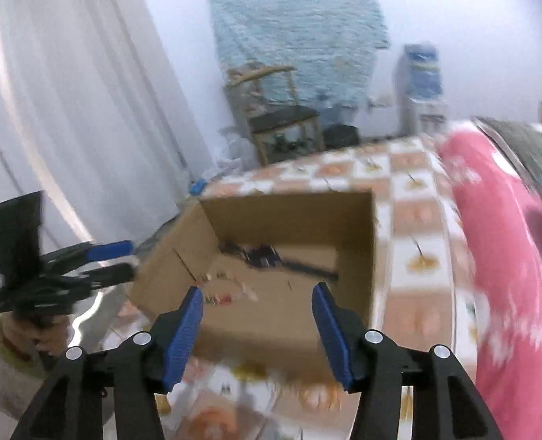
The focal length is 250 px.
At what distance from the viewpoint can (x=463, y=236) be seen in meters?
0.31

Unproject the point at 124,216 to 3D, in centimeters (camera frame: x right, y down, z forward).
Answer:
(-91.9, -3.3, 135.1)

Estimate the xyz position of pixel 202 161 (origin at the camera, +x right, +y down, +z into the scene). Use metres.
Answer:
(-0.520, -0.456, 1.796)

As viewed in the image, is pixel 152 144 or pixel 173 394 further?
pixel 152 144

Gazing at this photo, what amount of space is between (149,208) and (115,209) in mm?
273

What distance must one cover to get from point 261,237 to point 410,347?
0.30 meters

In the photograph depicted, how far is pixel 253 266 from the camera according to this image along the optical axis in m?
0.41

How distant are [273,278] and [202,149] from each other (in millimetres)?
1570

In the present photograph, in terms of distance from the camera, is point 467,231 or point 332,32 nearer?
point 467,231

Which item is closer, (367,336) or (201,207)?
(367,336)

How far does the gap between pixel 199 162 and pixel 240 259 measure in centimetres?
156.0

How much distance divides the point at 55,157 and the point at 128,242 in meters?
1.25

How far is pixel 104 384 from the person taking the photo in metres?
0.06

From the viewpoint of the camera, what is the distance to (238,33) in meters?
1.54

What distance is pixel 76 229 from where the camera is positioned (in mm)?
1054

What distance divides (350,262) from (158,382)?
338 millimetres

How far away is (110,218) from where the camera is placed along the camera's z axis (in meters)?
1.26

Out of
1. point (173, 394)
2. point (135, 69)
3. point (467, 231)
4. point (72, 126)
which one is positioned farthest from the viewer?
point (135, 69)

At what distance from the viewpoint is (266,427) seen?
20.1cm

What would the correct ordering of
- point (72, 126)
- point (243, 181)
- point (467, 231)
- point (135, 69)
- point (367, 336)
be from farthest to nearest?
point (135, 69) → point (72, 126) → point (243, 181) → point (467, 231) → point (367, 336)

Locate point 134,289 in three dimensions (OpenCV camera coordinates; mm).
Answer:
(-185, 93, 288)

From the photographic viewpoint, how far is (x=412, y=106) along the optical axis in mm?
1387

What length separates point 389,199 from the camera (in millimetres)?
441
